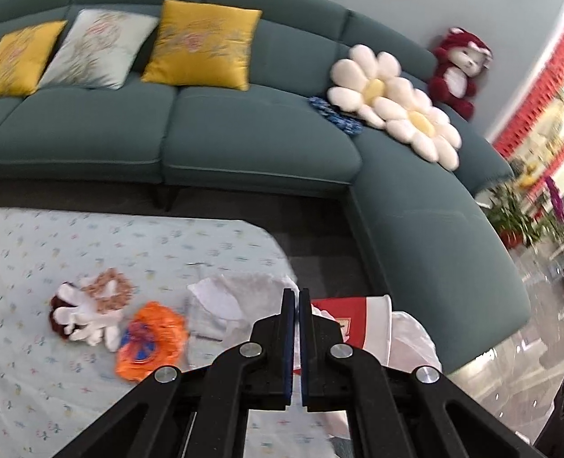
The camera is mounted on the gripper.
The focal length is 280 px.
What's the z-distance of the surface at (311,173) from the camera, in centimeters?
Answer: 93.4 centimeters
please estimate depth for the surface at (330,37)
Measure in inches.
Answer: 45.7 inches
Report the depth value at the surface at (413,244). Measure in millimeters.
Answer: 754 millimeters
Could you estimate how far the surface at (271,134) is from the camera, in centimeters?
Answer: 88.5 centimeters
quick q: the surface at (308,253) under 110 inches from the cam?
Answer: Yes
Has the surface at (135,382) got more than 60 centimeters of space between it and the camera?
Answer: No
